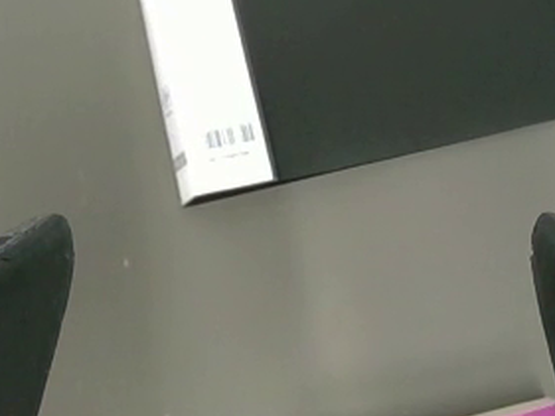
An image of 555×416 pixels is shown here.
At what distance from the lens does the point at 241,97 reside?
36.5 cm

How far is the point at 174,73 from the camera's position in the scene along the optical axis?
0.367 m

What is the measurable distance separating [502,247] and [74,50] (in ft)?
0.762

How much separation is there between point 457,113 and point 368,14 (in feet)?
0.217

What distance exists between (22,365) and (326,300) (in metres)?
0.247

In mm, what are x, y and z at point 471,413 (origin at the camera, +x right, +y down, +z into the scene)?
(89, 93, 359)

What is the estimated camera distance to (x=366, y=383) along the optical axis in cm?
36.2

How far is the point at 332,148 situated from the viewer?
1.206 feet

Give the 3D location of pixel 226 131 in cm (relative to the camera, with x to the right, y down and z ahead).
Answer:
(-2.4, -3.6, 36.3)

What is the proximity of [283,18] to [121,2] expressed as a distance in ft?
0.278

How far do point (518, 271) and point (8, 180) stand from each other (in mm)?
247

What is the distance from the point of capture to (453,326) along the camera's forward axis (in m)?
0.365

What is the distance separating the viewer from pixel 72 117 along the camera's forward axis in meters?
0.382

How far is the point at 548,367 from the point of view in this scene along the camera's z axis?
0.361 meters

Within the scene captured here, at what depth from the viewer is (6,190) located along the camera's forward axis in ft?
1.238

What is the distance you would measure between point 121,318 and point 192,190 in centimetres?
6.8

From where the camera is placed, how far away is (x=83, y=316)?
0.368 meters

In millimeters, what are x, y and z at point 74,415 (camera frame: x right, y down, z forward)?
(-90, 92, 362)
